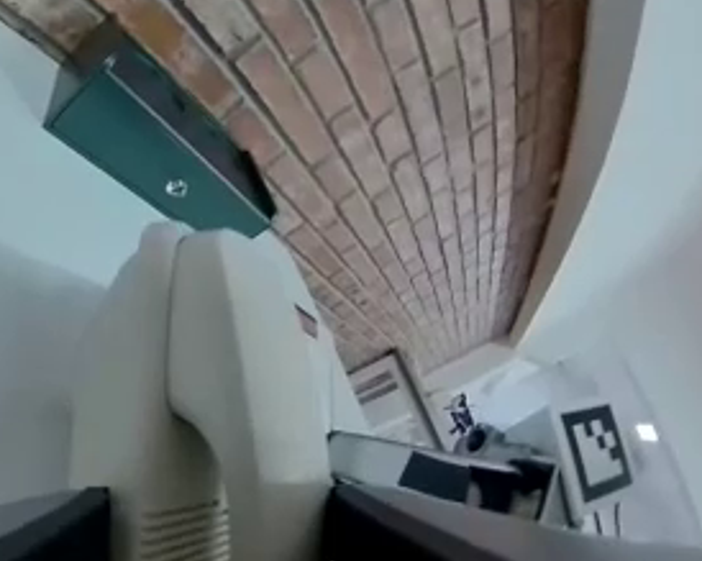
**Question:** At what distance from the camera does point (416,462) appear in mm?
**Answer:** 192 mm

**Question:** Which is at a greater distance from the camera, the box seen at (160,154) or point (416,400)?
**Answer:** point (416,400)

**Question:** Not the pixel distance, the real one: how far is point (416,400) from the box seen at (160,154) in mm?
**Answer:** 1779 mm

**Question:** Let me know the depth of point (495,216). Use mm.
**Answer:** 1170 mm

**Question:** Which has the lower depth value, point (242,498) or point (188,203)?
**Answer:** point (242,498)

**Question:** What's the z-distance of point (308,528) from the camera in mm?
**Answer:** 75 mm

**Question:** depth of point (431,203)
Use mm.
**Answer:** 932 mm

